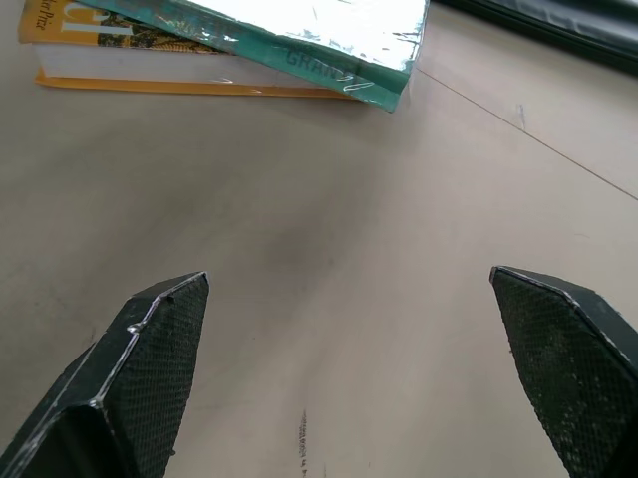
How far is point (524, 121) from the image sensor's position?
28.7cm

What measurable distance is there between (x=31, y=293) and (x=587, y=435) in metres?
0.19

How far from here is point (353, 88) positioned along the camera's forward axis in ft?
0.74

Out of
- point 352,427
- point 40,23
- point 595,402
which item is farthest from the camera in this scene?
point 40,23

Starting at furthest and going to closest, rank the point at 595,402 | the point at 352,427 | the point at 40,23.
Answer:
1. the point at 40,23
2. the point at 352,427
3. the point at 595,402

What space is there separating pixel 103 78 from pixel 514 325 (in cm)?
24.6

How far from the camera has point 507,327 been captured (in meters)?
0.09

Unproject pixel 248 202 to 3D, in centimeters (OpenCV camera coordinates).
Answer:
(-3.4, -1.9, 20.6)

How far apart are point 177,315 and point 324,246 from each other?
0.12 meters

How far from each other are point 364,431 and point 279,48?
0.20 m

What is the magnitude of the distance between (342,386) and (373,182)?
0.391 feet

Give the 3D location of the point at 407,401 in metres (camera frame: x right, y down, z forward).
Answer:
(0.037, 0.065, 0.157)

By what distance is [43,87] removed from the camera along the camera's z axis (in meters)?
0.23

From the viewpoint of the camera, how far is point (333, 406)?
0.15 metres

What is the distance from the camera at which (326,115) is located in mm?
257

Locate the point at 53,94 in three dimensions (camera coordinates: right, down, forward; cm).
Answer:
(-15.3, -8.5, 22.9)

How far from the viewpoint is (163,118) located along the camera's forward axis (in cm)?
23.5

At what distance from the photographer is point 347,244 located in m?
0.20

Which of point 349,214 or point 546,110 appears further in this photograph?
point 546,110

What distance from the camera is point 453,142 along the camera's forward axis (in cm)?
26.2

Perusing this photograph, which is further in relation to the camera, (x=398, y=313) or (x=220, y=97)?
(x=220, y=97)

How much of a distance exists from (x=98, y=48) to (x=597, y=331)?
0.828ft
